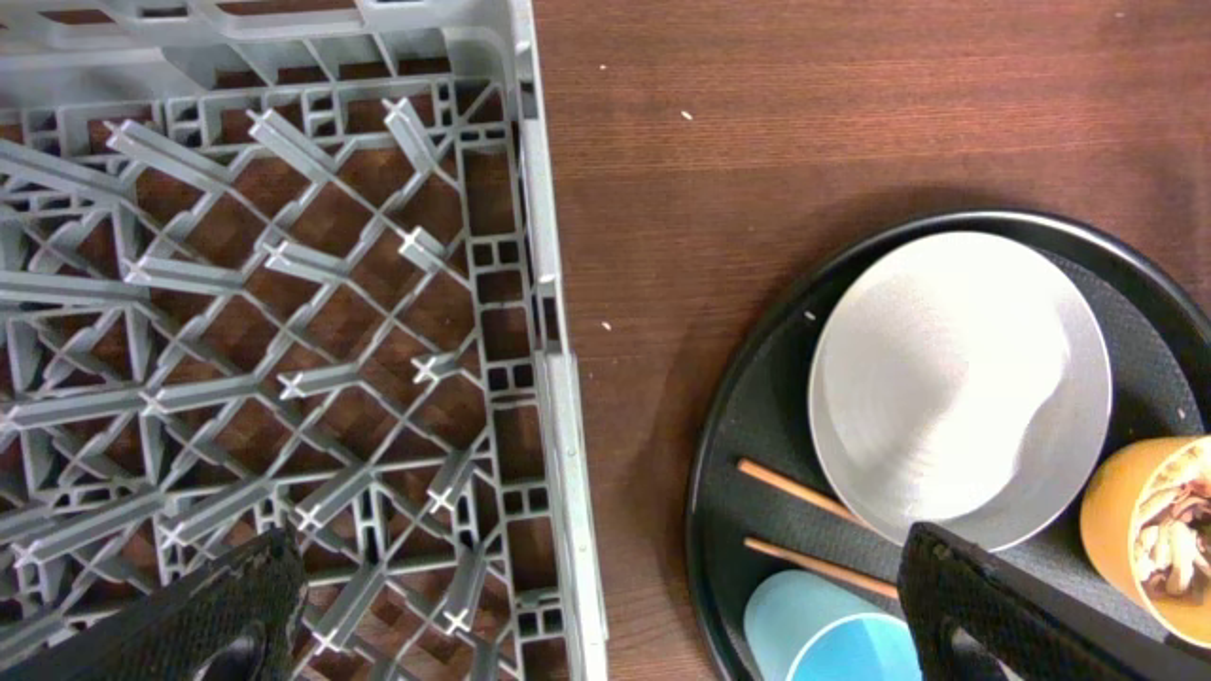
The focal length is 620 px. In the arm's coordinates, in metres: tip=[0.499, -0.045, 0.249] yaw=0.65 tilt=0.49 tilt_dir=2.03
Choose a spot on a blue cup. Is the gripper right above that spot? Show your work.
Blue cup: at (797, 617)
Spot straight below the gripper: (565, 433)
Gap right in the image ≈ 0.116 m
Gap up in the image ≈ -0.096 m
Image right, in the arm's axes = (cos(yaw), sin(yaw)) = (cos(0.65), sin(0.65)) = (0.796, 0.605)
Image up, in the arm's axes = (-sin(yaw), cos(yaw)) = (-0.605, 0.796)
Move = gap right · image right + gap up · image up = 0.116 · (0.796, 0.605) + (-0.096) · (-0.605, 0.796) = (0.150, -0.006) m
Target = tip + move = (0.499, -0.045) + (0.150, -0.006) = (0.649, -0.051) m
Distance to move = √(0.150² + (-0.006)²) = 0.150 m
Lined up (within 0.02 m)? 0.150 ≥ 0.02, so no
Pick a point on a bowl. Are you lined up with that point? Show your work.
Bowl: at (960, 390)
Spot straight below the gripper: (565, 433)
Gap right in the image ≈ 0.241 m
Gap up in the image ≈ 0.013 m
Image right, in the arm's axes = (cos(yaw), sin(yaw)) = (cos(0.65), sin(0.65)) = (0.796, 0.605)
Image up, in the arm's axes = (-sin(yaw), cos(yaw)) = (-0.605, 0.796)
Move = gap right · image right + gap up · image up = 0.241 · (0.796, 0.605) + 0.013 · (-0.605, 0.796) = (0.184, 0.156) m
Target = tip + move = (0.499, -0.045) + (0.184, 0.156) = (0.683, 0.111) m
Distance to move = √(0.184² + 0.156²) = 0.241 m
Lined up (within 0.02 m)? 0.241 ≥ 0.02, so no
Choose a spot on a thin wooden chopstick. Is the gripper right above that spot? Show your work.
Thin wooden chopstick: at (822, 566)
Spot straight below the gripper: (565, 433)
Gap right in the image ≈ 0.154 m
Gap up in the image ≈ -0.091 m
Image right, in the arm's axes = (cos(yaw), sin(yaw)) = (cos(0.65), sin(0.65)) = (0.796, 0.605)
Image up, in the arm's axes = (-sin(yaw), cos(yaw)) = (-0.605, 0.796)
Move = gap right · image right + gap up · image up = 0.154 · (0.796, 0.605) + (-0.091) · (-0.605, 0.796) = (0.178, 0.021) m
Target = tip + move = (0.499, -0.045) + (0.178, 0.021) = (0.677, -0.024) m
Distance to move = √(0.178² + 0.021²) = 0.179 m
Lined up (within 0.02 m)? 0.179 ≥ 0.02, so no
